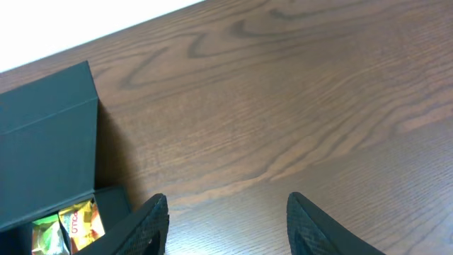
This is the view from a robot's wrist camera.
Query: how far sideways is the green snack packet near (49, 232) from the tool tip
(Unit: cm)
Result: left: 27.1
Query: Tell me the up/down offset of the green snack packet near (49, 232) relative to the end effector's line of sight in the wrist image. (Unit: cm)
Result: down: 22.4
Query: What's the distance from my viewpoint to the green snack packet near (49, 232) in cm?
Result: 35.1
